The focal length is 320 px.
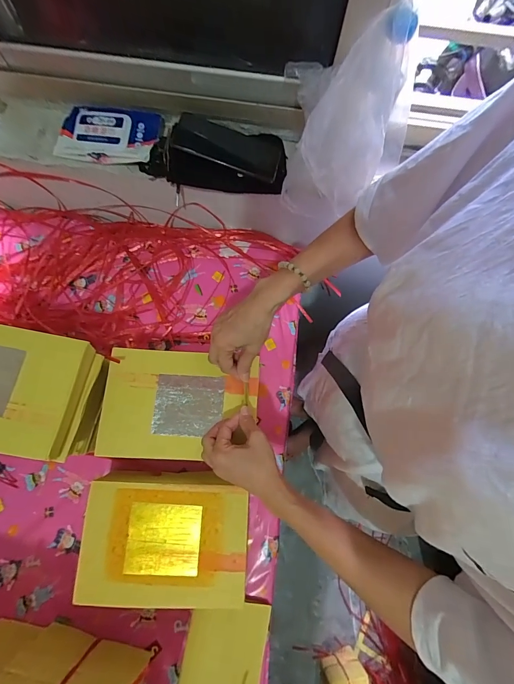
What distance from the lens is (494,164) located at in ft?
0.760

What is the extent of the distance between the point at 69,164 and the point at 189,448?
0.519 m

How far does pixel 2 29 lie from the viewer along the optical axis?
0.484m

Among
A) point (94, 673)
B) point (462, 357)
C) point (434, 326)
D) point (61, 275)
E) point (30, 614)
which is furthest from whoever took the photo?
point (61, 275)

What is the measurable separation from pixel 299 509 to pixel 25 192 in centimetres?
74.3

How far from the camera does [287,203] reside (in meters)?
0.483

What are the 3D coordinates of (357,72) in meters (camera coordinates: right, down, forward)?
(0.111, -0.298, 0.358)

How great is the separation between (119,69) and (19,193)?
0.316m

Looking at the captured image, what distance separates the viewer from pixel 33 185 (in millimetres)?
612

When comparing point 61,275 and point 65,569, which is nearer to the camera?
point 65,569

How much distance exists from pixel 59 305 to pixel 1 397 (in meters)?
0.253

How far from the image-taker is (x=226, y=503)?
472 millimetres

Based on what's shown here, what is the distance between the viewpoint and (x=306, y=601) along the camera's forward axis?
3.772 ft

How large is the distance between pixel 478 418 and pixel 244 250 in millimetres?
538

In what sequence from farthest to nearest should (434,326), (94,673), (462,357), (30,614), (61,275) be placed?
1. (61,275)
2. (30,614)
3. (94,673)
4. (434,326)
5. (462,357)

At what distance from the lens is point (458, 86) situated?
3.898 feet

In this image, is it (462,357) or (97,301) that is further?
(97,301)

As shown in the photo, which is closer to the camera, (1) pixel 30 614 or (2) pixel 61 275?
(1) pixel 30 614

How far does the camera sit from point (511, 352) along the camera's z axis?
179 millimetres

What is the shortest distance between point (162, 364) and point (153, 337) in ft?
0.400

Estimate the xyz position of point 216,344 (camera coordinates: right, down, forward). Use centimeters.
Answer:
(-5.4, 0.3, 43.7)

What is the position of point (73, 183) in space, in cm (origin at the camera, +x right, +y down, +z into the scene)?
(-33.6, -29.0, 59.4)

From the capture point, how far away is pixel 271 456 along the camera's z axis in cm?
39.9
